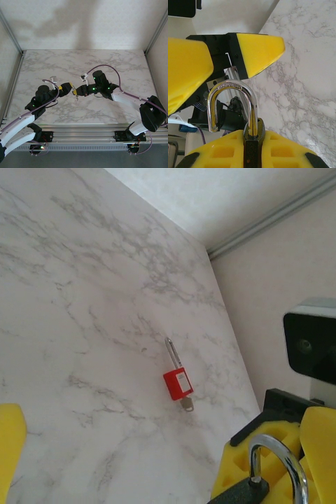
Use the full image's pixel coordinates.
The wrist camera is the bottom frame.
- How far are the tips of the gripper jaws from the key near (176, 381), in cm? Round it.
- 34 centimetres
